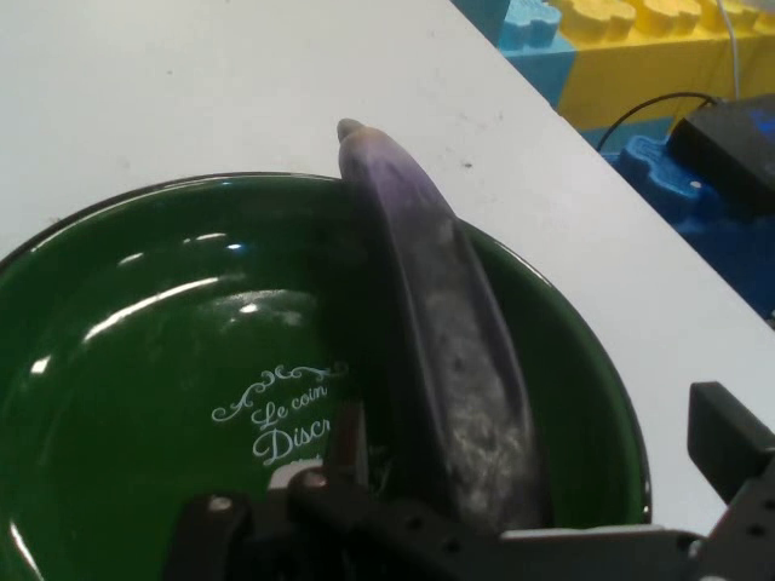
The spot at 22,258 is 3.2 centimeters above the table.
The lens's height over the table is 22.1 centimeters.
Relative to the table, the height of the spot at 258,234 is 1.7 centimeters.
